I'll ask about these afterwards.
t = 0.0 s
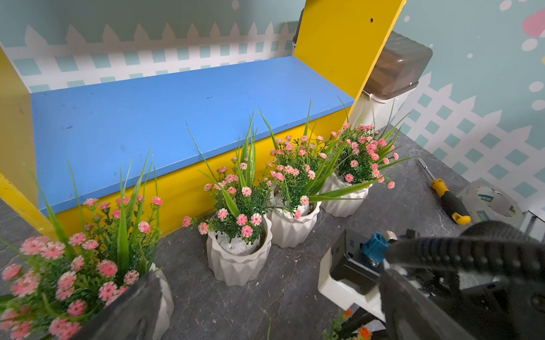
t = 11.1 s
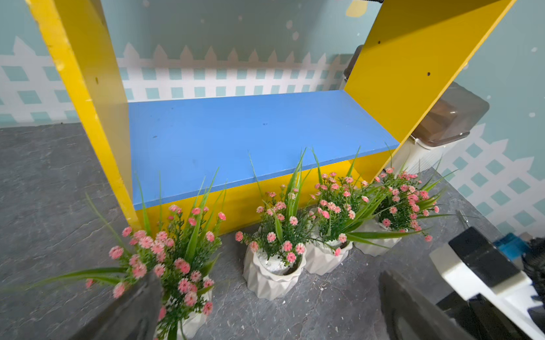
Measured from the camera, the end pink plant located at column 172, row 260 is 23 centimetres away.
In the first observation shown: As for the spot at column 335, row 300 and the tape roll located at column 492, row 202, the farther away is the tape roll located at column 492, row 202.
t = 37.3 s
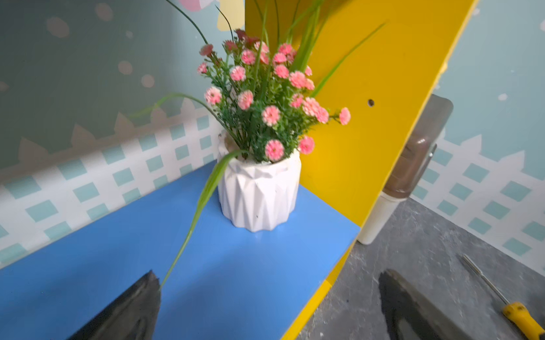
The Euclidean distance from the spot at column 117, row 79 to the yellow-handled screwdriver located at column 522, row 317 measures 68 centimetres.
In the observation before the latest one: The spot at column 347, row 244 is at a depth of 37 centimetres.
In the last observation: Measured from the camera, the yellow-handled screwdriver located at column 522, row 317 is 32 centimetres away.
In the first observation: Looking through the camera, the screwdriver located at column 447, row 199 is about 50 centimetres away.
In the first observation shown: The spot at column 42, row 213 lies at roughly 20 centimetres from the camera.
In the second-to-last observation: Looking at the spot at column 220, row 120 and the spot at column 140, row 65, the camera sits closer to the spot at column 220, row 120.
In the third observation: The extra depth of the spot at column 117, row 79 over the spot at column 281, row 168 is 14 centimetres.
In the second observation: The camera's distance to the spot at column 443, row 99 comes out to 47 centimetres.
